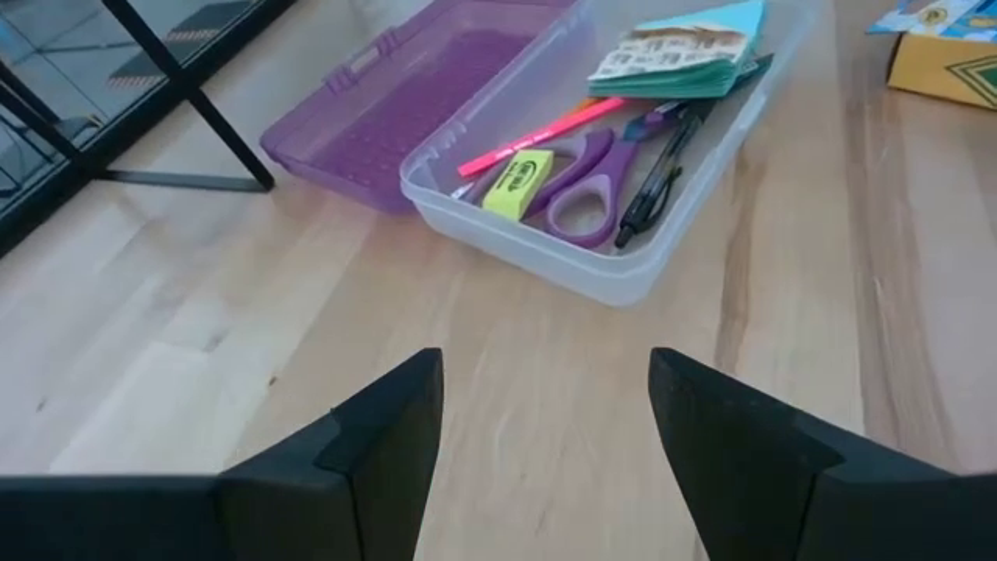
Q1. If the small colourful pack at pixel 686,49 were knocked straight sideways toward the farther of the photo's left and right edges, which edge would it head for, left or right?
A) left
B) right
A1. A

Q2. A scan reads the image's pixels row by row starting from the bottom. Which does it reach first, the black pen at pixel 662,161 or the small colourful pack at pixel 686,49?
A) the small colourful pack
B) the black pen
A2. B

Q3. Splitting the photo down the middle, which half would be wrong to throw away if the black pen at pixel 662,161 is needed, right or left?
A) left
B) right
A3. B

